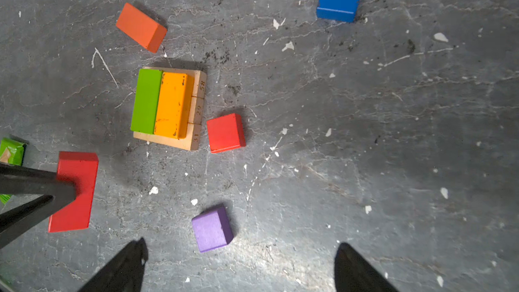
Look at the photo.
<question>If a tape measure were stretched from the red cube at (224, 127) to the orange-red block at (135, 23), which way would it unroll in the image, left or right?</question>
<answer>Left.</answer>
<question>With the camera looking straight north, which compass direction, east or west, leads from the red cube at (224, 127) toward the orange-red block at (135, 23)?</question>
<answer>West.</answer>
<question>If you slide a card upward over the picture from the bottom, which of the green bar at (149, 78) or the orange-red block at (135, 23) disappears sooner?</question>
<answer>The green bar.</answer>
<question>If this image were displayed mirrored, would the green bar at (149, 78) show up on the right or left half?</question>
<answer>Right.</answer>
